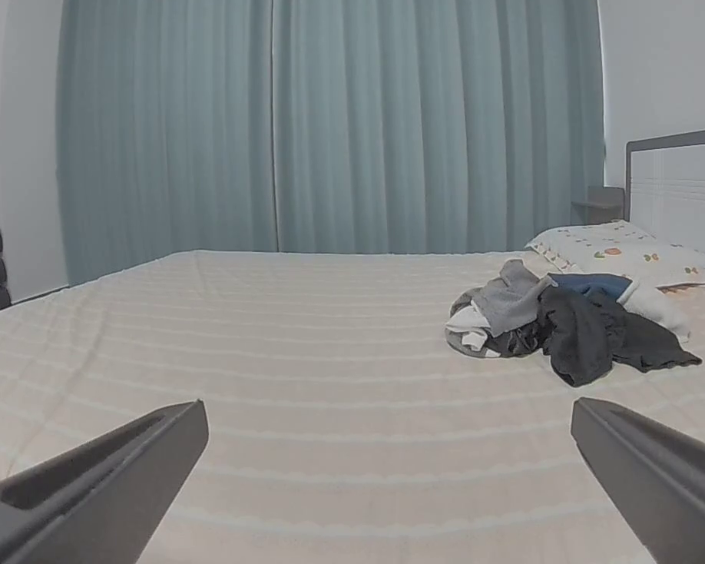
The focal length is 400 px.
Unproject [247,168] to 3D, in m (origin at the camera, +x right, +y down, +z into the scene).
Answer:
(-0.567, -0.591, 2.043)

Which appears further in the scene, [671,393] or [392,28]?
[392,28]

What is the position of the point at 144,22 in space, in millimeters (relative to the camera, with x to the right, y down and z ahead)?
(-1300, -1504, 1946)

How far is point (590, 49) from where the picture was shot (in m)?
1.547

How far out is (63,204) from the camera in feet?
7.844

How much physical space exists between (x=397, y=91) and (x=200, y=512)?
1.864 m

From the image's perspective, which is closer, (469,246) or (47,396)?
(47,396)

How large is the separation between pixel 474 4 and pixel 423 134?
71.3cm

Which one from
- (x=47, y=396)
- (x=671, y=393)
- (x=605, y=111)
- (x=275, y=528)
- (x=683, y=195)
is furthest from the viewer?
(x=605, y=111)

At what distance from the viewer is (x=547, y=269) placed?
123.5 cm

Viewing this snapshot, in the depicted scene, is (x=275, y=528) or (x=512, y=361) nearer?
(x=275, y=528)

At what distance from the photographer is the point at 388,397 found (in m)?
0.607

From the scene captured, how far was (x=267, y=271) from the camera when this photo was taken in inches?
56.34

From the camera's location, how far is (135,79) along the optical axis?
2052 mm

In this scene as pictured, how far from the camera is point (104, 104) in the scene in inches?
84.17

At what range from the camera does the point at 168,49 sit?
1960 millimetres

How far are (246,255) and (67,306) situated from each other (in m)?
0.846

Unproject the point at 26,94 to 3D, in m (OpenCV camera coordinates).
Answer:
(-2.122, -1.088, 1.964)

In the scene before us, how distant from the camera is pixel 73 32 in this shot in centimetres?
205.4

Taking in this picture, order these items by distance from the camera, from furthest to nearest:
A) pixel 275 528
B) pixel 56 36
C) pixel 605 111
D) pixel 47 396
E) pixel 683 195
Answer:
1. pixel 56 36
2. pixel 605 111
3. pixel 683 195
4. pixel 47 396
5. pixel 275 528

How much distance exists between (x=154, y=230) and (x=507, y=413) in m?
2.293

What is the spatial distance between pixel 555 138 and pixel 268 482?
192.3 cm

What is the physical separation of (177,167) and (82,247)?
98.7cm
